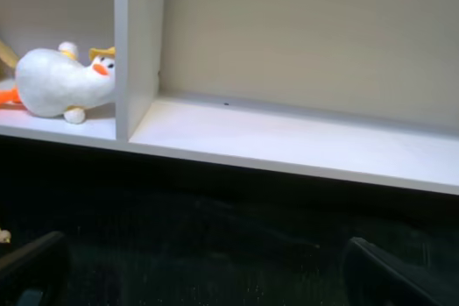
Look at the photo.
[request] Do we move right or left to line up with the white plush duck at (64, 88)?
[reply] My answer: left.
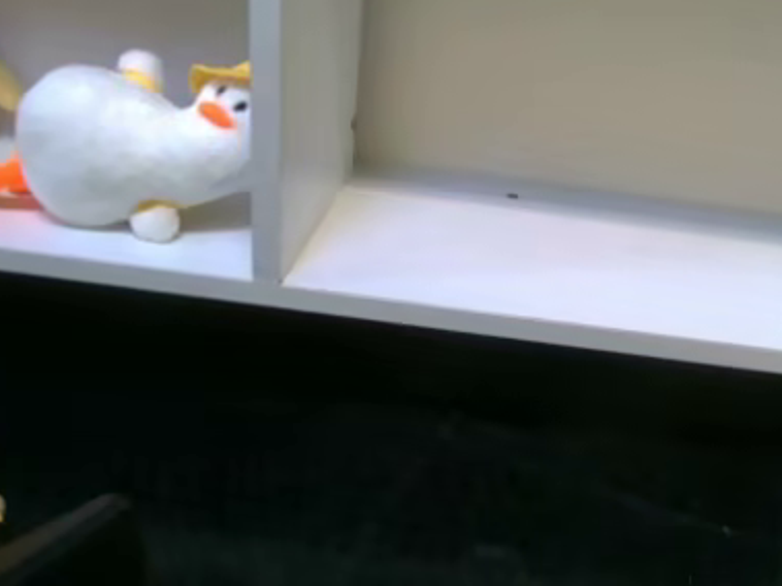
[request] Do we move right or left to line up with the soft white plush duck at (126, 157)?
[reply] My answer: left.
